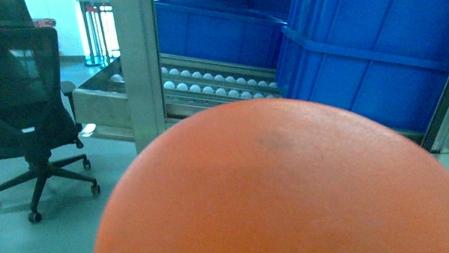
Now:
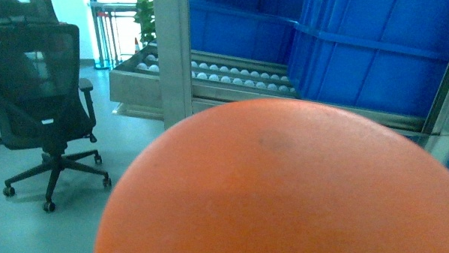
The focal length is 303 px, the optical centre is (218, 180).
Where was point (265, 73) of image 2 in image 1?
[252, 79]
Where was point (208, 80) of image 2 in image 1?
[188, 92]
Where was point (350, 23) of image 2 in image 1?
[340, 31]
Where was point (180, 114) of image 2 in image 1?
[152, 138]
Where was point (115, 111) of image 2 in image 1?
[83, 132]
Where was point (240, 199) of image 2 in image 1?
moved
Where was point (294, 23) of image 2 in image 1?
[282, 25]
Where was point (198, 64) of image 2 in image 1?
[180, 72]
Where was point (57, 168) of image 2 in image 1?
[43, 176]
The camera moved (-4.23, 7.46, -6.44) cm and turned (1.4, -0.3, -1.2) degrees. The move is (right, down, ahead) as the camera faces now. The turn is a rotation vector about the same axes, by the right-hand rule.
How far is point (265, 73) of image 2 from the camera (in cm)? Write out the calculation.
Same point in image 1: (252, 79)
Lens distortion: small
With the camera's turn undone = (252, 79) rotated by (-1.4, 0.3, 1.2) degrees = (255, 88)
Disparity in y = 88 - 73 = 15 px
Pixels from centre = 88 - 180 = -92 px
Depth = (focal length × move down - pixels from centre × move ahead) / disparity = (303 × 7.46 - (-92) × (-6.44)) / 15 = (2260.38 - 592.48) / 15 = 1667.9 / 15 = 111.2 cm
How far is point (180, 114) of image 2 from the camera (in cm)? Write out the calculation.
Same point in image 1: (152, 138)
Lens distortion: small
With the camera's turn undone = (152, 138) rotated by (-1.4, 0.3, 1.2) degrees = (155, 144)
Disparity in y = 144 - 114 = 30 px
Pixels from centre = 144 - 180 = -36 px
Depth = (focal length × move down - pixels from centre × move ahead) / disparity = (303 × 7.46 - (-36) × (-6.44)) / 30 = (2260.38 - 231.84) / 30 = 2028.54 / 30 = 67.6 cm
